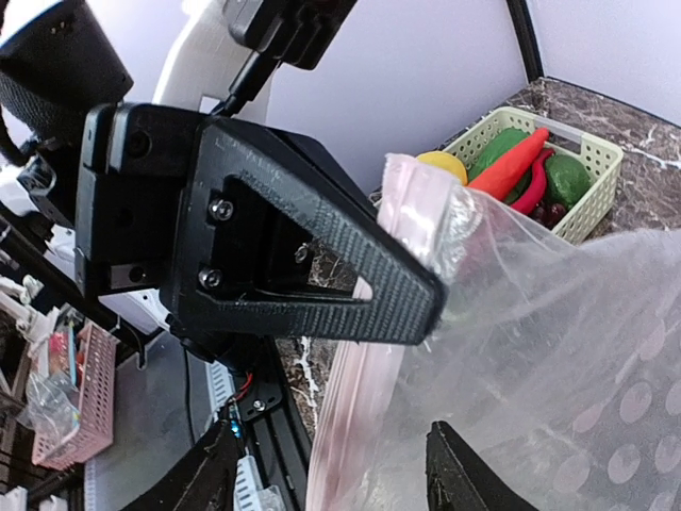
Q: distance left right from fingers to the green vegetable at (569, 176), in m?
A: right: 0.280 meters
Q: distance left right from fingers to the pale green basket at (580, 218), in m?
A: right: 0.269 meters
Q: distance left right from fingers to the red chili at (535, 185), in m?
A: right: 0.226 meters
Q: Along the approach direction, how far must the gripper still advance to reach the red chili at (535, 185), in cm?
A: approximately 29.5 centimeters
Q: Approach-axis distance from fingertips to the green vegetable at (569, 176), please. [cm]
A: approximately 30.4 centimeters
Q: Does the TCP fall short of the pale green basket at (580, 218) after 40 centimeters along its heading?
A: no
